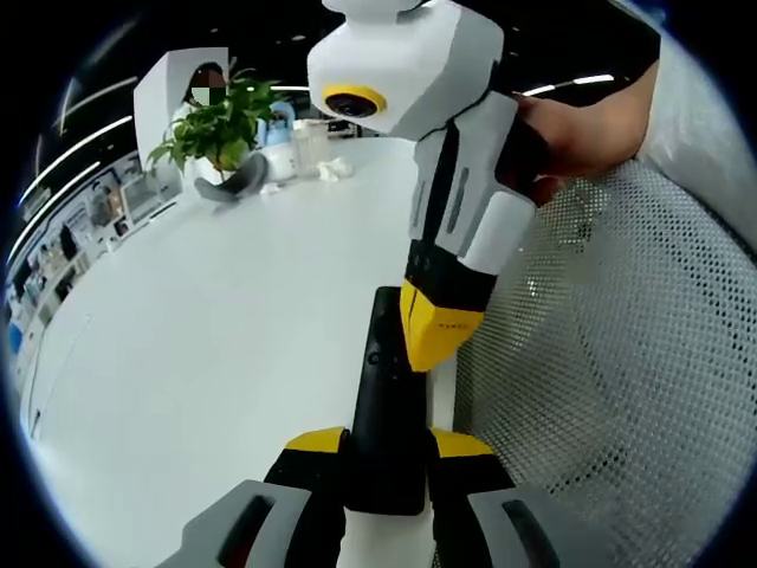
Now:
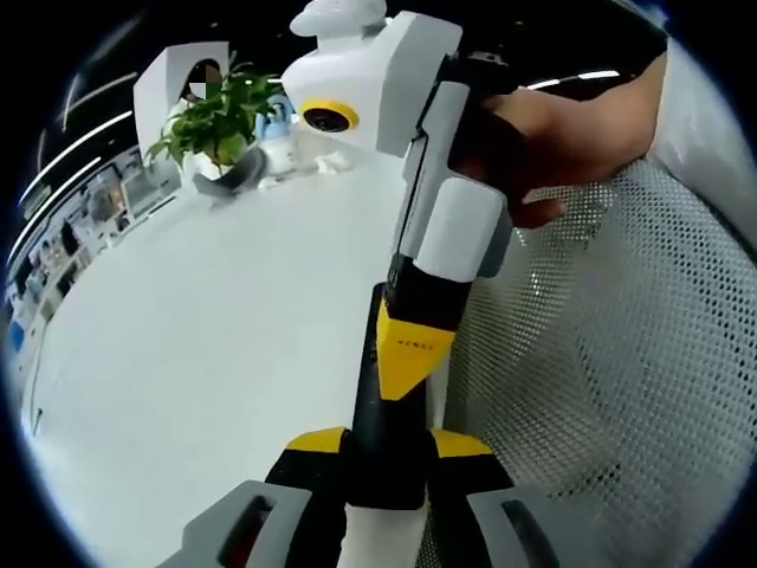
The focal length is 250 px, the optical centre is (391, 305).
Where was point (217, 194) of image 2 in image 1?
[219, 199]
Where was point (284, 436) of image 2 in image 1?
[292, 433]
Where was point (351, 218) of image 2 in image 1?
[354, 223]
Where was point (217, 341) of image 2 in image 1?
[222, 341]
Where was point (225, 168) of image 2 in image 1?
[227, 174]
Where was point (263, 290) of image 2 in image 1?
[268, 292]
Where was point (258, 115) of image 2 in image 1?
[260, 121]
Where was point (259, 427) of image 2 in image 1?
[266, 425]
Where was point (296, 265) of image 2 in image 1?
[301, 268]
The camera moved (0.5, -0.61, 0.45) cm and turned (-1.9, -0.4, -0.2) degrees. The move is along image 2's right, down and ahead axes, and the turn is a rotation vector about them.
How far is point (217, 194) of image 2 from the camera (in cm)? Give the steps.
Match in image 1: (219, 199)
Lens distortion: too large to triangulate
Depth by eye ~ 37.4 cm
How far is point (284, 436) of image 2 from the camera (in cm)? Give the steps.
Match in image 1: (292, 433)
Lens distortion: too large to triangulate
Depth by eye ~ 12.0 cm
